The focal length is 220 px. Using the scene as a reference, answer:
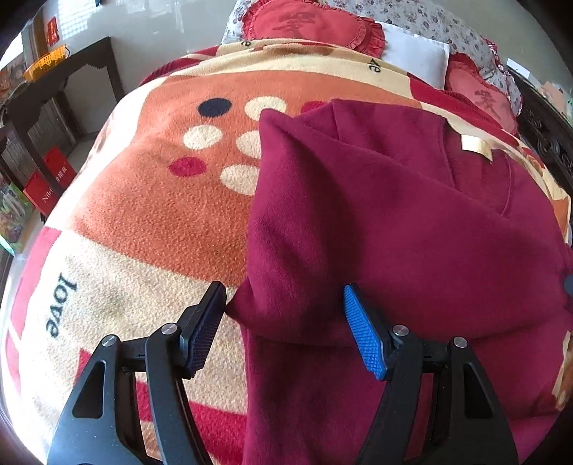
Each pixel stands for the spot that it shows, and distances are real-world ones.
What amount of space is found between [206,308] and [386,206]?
0.13m

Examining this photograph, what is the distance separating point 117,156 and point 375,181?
10.29 inches

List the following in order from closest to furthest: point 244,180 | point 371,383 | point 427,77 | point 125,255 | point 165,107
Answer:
point 371,383, point 125,255, point 244,180, point 165,107, point 427,77

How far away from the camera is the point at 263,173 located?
0.451 feet

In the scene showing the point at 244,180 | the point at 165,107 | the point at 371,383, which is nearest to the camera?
the point at 371,383

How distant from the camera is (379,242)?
0.13 meters

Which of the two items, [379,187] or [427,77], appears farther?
[427,77]

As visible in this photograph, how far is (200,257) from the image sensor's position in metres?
0.14

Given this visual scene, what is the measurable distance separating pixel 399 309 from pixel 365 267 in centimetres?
3.6

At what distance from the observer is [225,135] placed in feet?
0.60

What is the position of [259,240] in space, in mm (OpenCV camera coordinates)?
(-13, 3, 117)

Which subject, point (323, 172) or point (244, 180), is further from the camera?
point (244, 180)

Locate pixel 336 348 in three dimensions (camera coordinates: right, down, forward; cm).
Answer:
(3.0, 6.4, 11.0)

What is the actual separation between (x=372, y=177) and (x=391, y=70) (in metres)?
0.26

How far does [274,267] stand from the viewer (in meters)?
0.11

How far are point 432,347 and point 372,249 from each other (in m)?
0.07

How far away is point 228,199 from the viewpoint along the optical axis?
0.516 ft

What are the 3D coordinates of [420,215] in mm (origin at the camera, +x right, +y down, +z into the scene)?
(97, -13, 135)

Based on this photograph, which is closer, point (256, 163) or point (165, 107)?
point (256, 163)

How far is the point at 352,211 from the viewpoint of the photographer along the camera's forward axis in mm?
136

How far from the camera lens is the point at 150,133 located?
0.635 feet

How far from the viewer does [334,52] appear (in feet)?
0.75

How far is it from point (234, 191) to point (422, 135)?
17.2 cm
